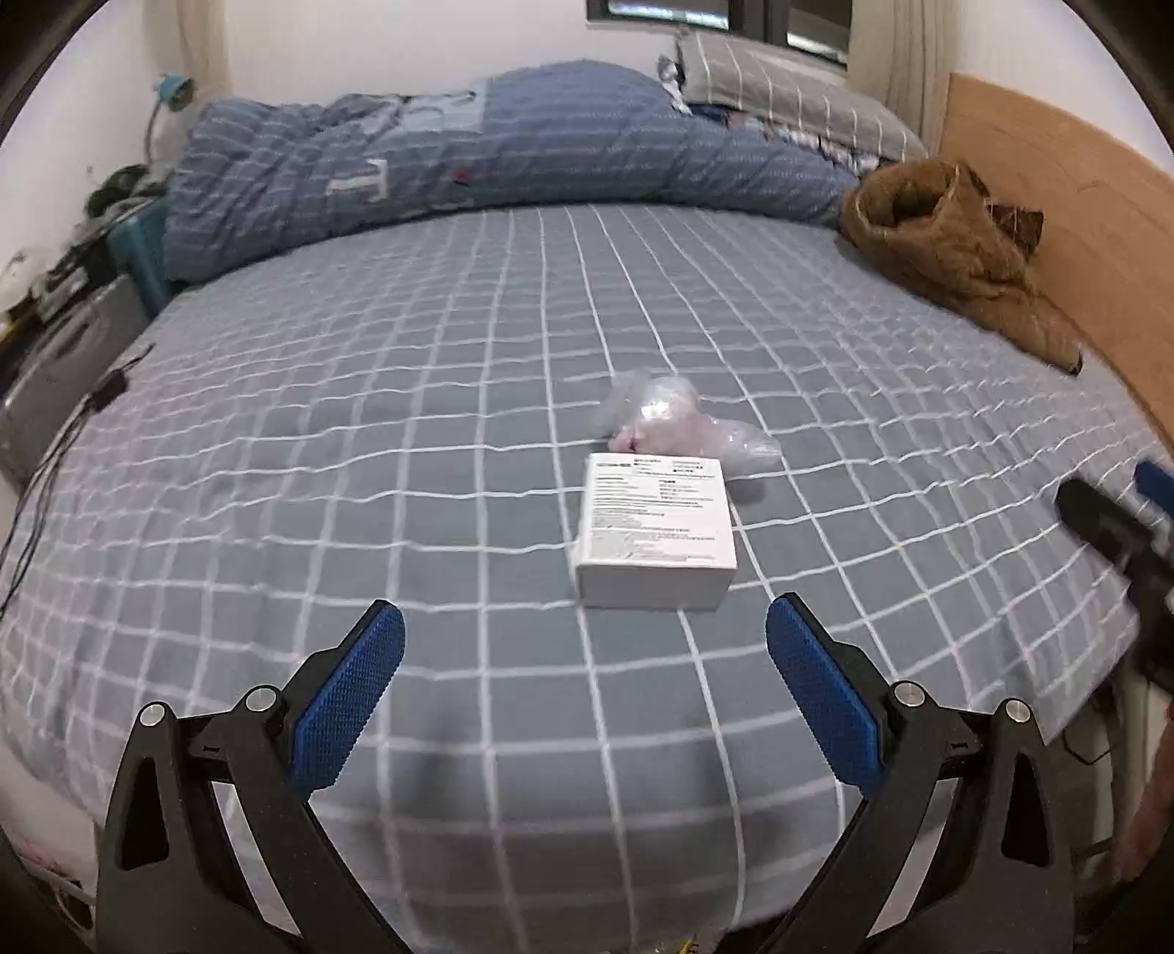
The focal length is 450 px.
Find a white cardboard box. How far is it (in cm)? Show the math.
Pixel: (655, 538)
Edges: (577, 530), (733, 533)
Apparent size = √((733 - 577)² + (533 - 530)²) = 156 px
Physical size ≈ 7.1 cm
Distance = focal length × physical size / apparent size = 450 × 7.1 / 156 = 20.5 cm
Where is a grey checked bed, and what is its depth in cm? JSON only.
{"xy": [367, 456], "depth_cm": 27.7}
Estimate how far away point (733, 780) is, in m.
0.15
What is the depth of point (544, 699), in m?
0.18
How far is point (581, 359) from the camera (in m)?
0.35
